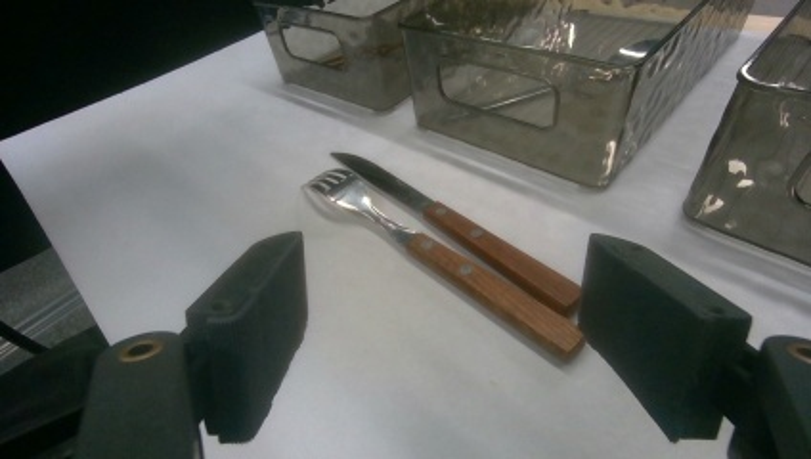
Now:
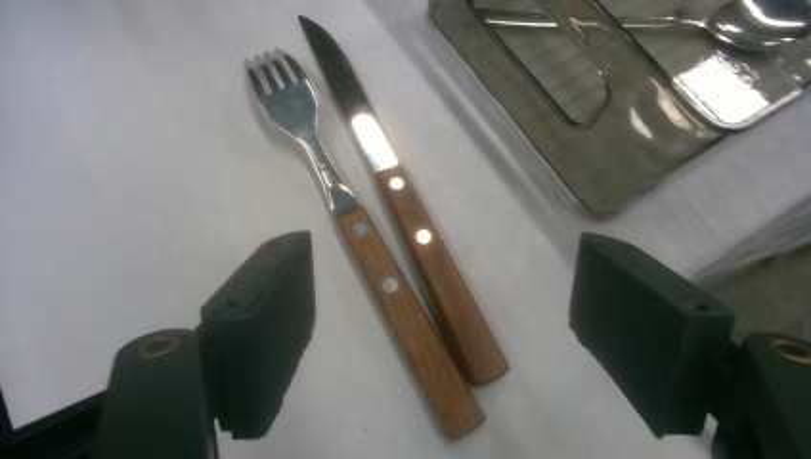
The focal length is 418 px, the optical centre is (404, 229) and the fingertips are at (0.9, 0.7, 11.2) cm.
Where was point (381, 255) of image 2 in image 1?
[450, 254]
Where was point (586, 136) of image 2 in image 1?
[560, 134]
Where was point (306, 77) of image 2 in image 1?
[351, 173]
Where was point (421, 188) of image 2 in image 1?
[459, 211]
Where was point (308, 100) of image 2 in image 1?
[358, 183]
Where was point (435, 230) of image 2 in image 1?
[482, 227]
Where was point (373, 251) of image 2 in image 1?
[443, 254]
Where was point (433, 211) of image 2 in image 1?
[475, 220]
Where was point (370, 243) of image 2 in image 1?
[438, 250]
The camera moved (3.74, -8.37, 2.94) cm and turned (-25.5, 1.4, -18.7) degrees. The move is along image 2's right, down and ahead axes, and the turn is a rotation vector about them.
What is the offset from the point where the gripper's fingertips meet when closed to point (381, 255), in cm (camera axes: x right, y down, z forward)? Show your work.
Match in image 1: (450, 254)
Lens distortion: small
Without the rotation = (450, 254) rotated by (25.5, -1.4, 18.7) degrees = (463, 77)
Shift in y = 77 − 255 = -178 px
Pixels from centre = 77 − 229 = -152 px
Depth = (focal length × move down − pixels from centre × move ahead) / shift = (418 × (-8.37) − (-152) × 2.94) / (-178) = (-3498.66 − (-446.88)) / (-178) = -3051.78 / (-178) = 17.1 cm
Right of the camera = (x − centre x) × depth / focal length = (381 − 404) × 17.1 / 418 = -0.9 cm
Down from the camera = (y − centre y) × depth / focal length = (255 − 229) × 17.1 / 418 = 1.1 cm
Offset = (right, down, depth) − fingertips = (-0.9, 1.1, 17.1) − (0.9, 0.7, 11.2) = (-1.8, 0.4, 5.9) cm
If I closed now, would that point be between the fingertips? no
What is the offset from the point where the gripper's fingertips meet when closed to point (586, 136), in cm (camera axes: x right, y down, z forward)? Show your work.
Match in image 1: (560, 134)
Lens distortion: small
Without the rotation = (560, 134) rotated by (25.5, -1.4, 18.7) degrees = (639, -22)
Shift in y = -22 − 136 = -158 px
Pixels from centre = -22 − 229 = -251 px
Depth = (focal length × move down − pixels from centre × move ahead) / shift = (418 × (-8.37) − (-251) × 2.94) / (-158) = (-3498.66 − (-737.94)) / (-158) = -2760.72 / (-158) = 17.5 cm
Right of the camera = (x − centre x) × depth / focal length = (586 − 404) × 17.5 / 418 = 7.6 cm
Down from the camera = (y − centre y) × depth / focal length = (136 − 229) × 17.5 / 418 = -3.9 cm
Offset = (right, down, depth) − fingertips = (7.6, -3.9, 17.5) − (0.9, 0.7, 11.2) = (6.7, -4.6, 6.3) cm
If I closed now, would that point be between the fingertips? no
